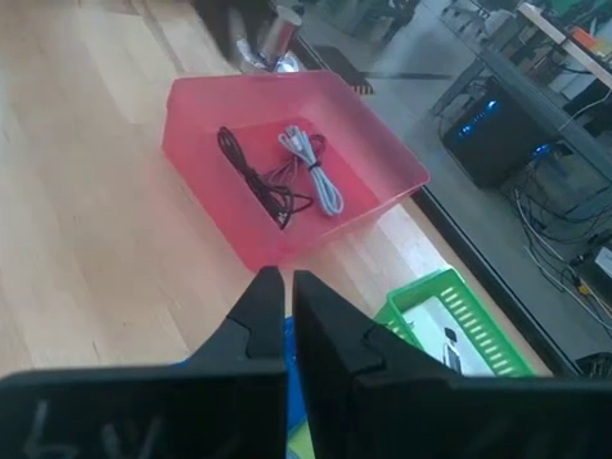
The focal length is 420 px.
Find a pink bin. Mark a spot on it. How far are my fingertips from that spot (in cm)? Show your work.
Where the fingertips would meet: pixel (297, 300), depth ≈ 10.9 cm
Pink bin: pixel (252, 103), depth ≈ 46.3 cm
Forward = object depth − fingertip depth = 46.3 − 10.9 = 35.4 cm
Right of the fingertips ≈ -1.5 cm
Down from the fingertips ≈ -15.8 cm
Total distance = √(forward² + right² + down²) = √(35.4² + (-1.5)² + (-15.8)²) = 38.8 cm
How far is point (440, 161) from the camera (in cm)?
285.7
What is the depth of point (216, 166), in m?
0.349
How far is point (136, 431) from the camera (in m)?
0.035
